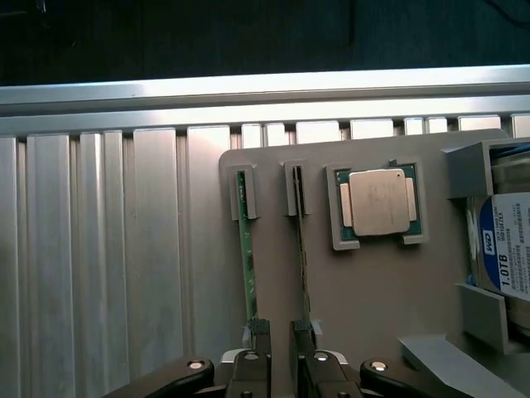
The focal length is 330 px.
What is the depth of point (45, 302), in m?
0.235
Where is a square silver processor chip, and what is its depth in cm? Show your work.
Position in the image: (378, 191)
Edge pixels: (377, 170), (381, 234)
Size in pixels = sqrt((381 - 377)^2 + (234 - 170)^2) = 64 px
Physical size ≈ 4.2 cm
Distance = focal length * physical size / size in pixels = 330 * 4.2 / 64 = 21.7 cm
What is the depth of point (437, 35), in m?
1.134
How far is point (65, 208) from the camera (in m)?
0.238
